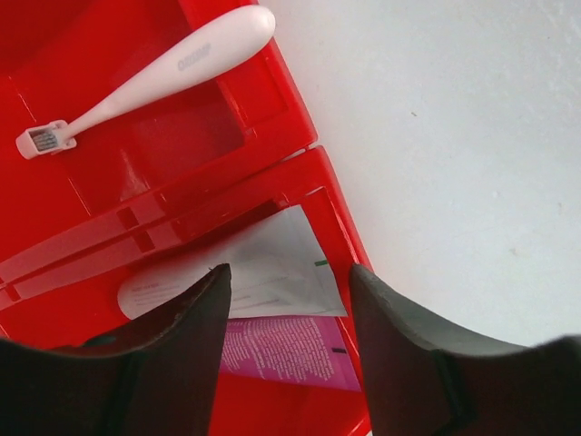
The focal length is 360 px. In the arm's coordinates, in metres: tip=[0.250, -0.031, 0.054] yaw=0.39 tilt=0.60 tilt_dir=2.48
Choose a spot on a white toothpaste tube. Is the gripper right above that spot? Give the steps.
White toothpaste tube: at (259, 272)
Where the gripper would land: (289, 262)
Error right in the image ≈ -0.010 m
Error up in the image ≈ -0.003 m
Image right, in the arm's axes = (cos(yaw), sin(yaw)) = (cos(0.39), sin(0.39)) = (0.925, 0.380)
Image up, in the arm's axes = (-sin(yaw), cos(yaw)) = (-0.380, 0.925)
Move = error right × image right + error up × image up = -0.010 × (0.925, 0.380) + (-0.003) × (-0.380, 0.925) = (-0.008, -0.007) m
New position = tip + move = (0.250, -0.031) + (-0.008, -0.007) = (0.242, -0.038) m
Length of the move = √((-0.008)² + (-0.007)²) = 0.011 m
Lined up (within 0.02 m)? 0.011 < 0.02, so yes
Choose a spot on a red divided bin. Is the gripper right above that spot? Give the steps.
Red divided bin: at (293, 135)
Where the gripper would land: (289, 262)
Error right in the image ≈ 0.005 m
Error up in the image ≈ 0.053 m
Image right, in the arm's axes = (cos(yaw), sin(yaw)) = (cos(0.39), sin(0.39)) = (0.925, 0.380)
Image up, in the arm's axes = (-sin(yaw), cos(yaw)) = (-0.380, 0.925)
Move = error right × image right + error up × image up = 0.005 × (0.925, 0.380) + 0.053 × (-0.380, 0.925) = (-0.016, 0.051) m
New position = tip + move = (0.250, -0.031) + (-0.016, 0.051) = (0.234, 0.020) m
Length of the move = √((-0.016)² + 0.051²) = 0.053 m
Lined up (within 0.02 m)? 0.053 ≥ 0.02, so no
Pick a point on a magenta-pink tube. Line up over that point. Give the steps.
Magenta-pink tube: at (282, 350)
Where the gripper would land: (289, 262)
Error right in the image ≈ -0.002 m
Error up in the image ≈ -0.044 m
Image right, in the arm's axes = (cos(yaw), sin(yaw)) = (cos(0.39), sin(0.39)) = (0.925, 0.380)
Image up, in the arm's axes = (-sin(yaw), cos(yaw)) = (-0.380, 0.925)
Move = error right × image right + error up × image up = -0.002 × (0.925, 0.380) + (-0.044) × (-0.380, 0.925) = (0.015, -0.041) m
New position = tip + move = (0.250, -0.031) + (0.015, -0.041) = (0.265, -0.072) m
Length of the move = √(0.015² + (-0.041)²) = 0.044 m
Lined up already (within 0.02 m)? 0.044 ≥ 0.02, so no
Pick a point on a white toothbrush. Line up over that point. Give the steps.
White toothbrush: at (172, 65)
Where the gripper would land: (289, 262)
Error right in the image ≈ -0.040 m
Error up in the image ≈ 0.077 m
Image right, in the arm's axes = (cos(yaw), sin(yaw)) = (cos(0.39), sin(0.39)) = (0.925, 0.380)
Image up, in the arm's axes = (-sin(yaw), cos(yaw)) = (-0.380, 0.925)
Move = error right × image right + error up × image up = -0.040 × (0.925, 0.380) + 0.077 × (-0.380, 0.925) = (-0.066, 0.056) m
New position = tip + move = (0.250, -0.031) + (-0.066, 0.056) = (0.184, 0.025) m
Length of the move = √((-0.066)² + 0.056²) = 0.087 m
Lined up already (within 0.02 m)? 0.087 ≥ 0.02, so no
